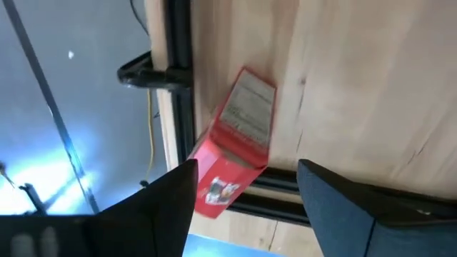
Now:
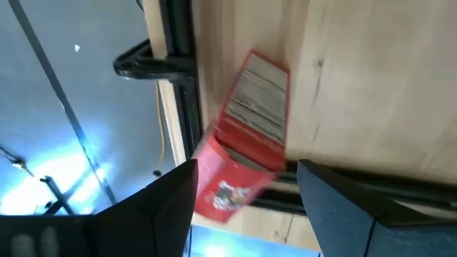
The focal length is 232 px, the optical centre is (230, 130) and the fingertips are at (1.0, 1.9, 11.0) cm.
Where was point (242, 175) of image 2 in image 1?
[233, 171]
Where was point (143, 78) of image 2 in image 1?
[144, 86]
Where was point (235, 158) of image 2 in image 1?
[227, 156]
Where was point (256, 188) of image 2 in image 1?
[244, 185]
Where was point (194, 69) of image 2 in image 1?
[191, 81]
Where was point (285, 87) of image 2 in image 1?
[272, 100]
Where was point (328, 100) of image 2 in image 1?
[310, 114]
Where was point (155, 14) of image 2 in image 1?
[159, 30]
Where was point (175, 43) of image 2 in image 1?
[175, 56]
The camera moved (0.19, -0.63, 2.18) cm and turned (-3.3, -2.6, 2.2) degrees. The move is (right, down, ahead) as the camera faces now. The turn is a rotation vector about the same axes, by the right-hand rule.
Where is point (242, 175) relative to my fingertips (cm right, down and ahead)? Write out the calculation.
Same point in image 1: (233, 171)
Lens distortion: small
Without the rotation = (233, 171) rotated by (3.3, 2.6, -2.2) degrees = (245, 157)
Shift in y = 157 − 175 = -18 px
Pixels from centre = 157 − 130 = 27 px
Depth = (focal length × move down − pixels from centre × move ahead) ÷ shift = (232 × (-0.63) − 27 × 2.18) ÷ (-18) = (-146.16 − 58.86) ÷ (-18) = -205.02 ÷ (-18) = 11.4 cm
Right of the camera = (x − centre x) × depth ÷ focal length = (242 − 230) × 11.4 ÷ 232 = 0.6 cm
Down from the camera = (y − centre y) × depth ÷ focal length = (175 − 130) × 11.4 ÷ 232 = 2.2 cm
Offset = (right, down, depth) − fingertips = (0.6, 2.2, 11.4) − (1.0, 1.9, 11.0) = (-0.4, 0.3, 0.4) cm
Would closing now pinch that exact spot? yes
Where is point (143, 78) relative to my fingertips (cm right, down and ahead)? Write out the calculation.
Same point in image 1: (144, 86)
Lens distortion: small
Without the rotation = (144, 86) rotated by (3.3, 2.6, -2.2) degrees = (153, 76)
Shift in x = 153 − 143 = 10 px
Pixels from centre = 153 − 230 = -77 px
Depth = (focal length × move right − pixels from centre × move ahead) ÷ shift = (232 × 0.19 − (-77) × 2.18) ÷ 10 = (44.08 − (-167.86)) ÷ 10 = 211.94 ÷ 10 = 21.2 cm
Right of the camera = (x − centre x) × depth ÷ focal length = (143 − 230) × 21.2 ÷ 232 = -7.9 cm
Down from the camera = (y − centre y) × depth ÷ focal length = (78 − 130) × 21.2 ÷ 232 = -4.8 cm
Offset = (right, down, depth) − fingertips = (-7.9, -4.8, 21.2) − (1.0, 1.9, 11.0) = (-8.9, -6.7, 10.2) cm
Would closing now pinch that exact spot? no
